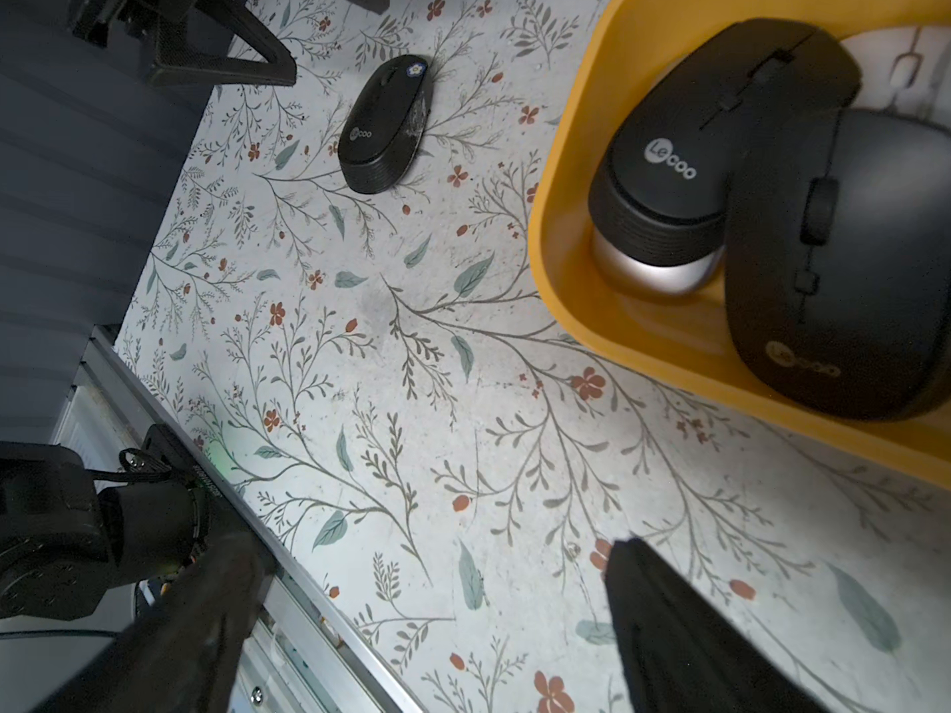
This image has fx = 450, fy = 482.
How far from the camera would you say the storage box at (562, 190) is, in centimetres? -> 19.2 centimetres
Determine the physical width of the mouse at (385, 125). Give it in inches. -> 2.2 inches
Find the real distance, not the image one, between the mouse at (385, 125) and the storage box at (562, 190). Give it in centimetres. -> 15.6 centimetres
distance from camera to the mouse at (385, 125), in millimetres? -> 302 millimetres
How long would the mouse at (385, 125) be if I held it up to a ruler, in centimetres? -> 9.8 centimetres
